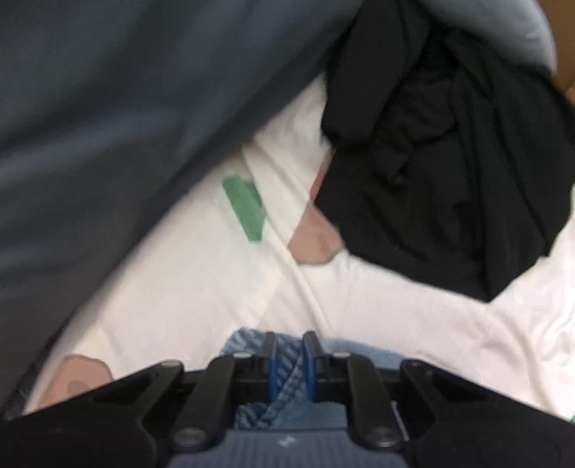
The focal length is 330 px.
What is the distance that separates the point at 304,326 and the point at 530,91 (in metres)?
0.241

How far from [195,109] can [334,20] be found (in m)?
0.115

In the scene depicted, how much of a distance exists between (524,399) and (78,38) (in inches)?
13.86

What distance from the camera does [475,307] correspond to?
0.193 metres

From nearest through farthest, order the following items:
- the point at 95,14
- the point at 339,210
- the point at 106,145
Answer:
1. the point at 95,14
2. the point at 106,145
3. the point at 339,210

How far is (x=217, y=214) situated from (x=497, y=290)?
0.682 ft

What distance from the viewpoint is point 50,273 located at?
167mm

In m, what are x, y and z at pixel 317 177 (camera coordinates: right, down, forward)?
(0.021, -0.040, 0.223)

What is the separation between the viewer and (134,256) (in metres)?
0.214

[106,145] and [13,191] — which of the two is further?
[106,145]

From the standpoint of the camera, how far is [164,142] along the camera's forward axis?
0.181 meters

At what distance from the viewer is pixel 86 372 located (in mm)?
175

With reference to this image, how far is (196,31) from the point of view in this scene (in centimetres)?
15.6

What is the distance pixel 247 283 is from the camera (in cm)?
20.3

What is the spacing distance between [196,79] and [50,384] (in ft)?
0.757

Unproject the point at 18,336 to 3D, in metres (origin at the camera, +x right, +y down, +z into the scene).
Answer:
(-0.189, 0.069, 0.160)

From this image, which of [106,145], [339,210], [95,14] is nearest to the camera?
[95,14]

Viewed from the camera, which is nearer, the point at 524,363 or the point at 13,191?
the point at 13,191

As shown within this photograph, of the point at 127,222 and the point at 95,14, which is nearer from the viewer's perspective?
the point at 95,14

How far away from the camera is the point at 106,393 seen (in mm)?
68

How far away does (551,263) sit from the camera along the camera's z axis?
0.705 ft

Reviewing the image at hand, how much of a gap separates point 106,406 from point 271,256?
0.157m

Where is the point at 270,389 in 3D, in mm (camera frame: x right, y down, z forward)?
(-5, 46, 89)
